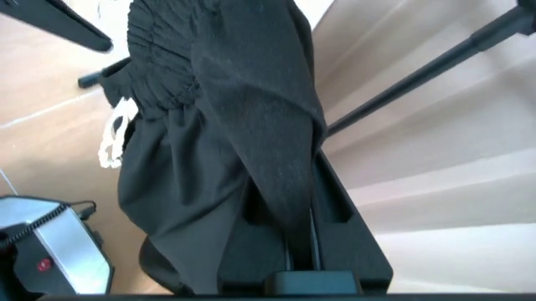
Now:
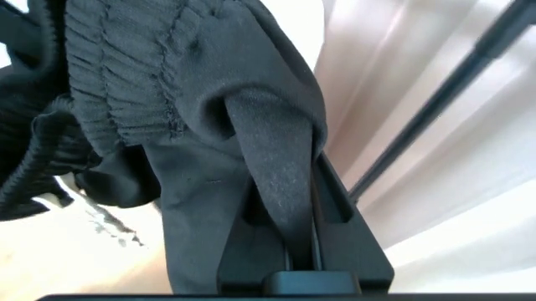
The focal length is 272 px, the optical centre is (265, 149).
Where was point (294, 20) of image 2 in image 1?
out of view
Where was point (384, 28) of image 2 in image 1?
out of view
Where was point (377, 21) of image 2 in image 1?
out of view
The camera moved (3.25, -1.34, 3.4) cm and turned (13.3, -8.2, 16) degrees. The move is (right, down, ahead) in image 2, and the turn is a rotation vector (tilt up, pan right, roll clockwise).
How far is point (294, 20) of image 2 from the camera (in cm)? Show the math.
In image 1: out of view, so can't triangulate
Depth by eye ≈ 44.7 cm
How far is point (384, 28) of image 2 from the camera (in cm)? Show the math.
In image 1: out of view, so can't triangulate
Depth by eye ≈ 49.2 cm
